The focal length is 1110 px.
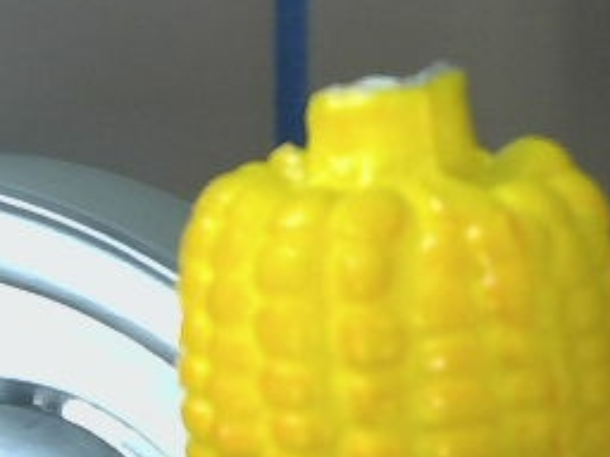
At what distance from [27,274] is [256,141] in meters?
0.14

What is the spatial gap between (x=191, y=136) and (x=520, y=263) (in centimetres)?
23.5

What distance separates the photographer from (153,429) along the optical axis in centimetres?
28.4

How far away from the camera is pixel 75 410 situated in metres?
0.29

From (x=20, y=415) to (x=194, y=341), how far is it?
0.614ft

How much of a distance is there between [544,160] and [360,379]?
3.1cm

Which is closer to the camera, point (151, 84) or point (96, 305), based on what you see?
point (96, 305)

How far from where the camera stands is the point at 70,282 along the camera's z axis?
19.6 cm

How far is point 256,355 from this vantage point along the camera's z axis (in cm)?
10.9

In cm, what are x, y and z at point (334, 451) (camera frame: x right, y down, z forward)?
(0.3, 2.2, 10.7)

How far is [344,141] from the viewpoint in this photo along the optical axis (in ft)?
0.37

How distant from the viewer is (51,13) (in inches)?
13.01

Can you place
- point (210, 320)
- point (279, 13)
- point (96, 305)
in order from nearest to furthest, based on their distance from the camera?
point (210, 320), point (96, 305), point (279, 13)

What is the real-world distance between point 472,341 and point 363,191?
0.71 inches

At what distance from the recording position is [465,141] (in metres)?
0.11

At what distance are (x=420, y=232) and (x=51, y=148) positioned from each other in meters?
0.24

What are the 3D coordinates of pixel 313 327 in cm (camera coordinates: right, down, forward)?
(0.1, 1.0, 10.6)

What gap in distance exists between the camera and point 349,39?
13.02 inches

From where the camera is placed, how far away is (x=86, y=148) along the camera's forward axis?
13.04 inches

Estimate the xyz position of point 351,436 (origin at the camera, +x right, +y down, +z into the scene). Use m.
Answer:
(0.004, 0.020, 0.106)

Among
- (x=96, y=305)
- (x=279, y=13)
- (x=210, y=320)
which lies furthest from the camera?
(x=279, y=13)
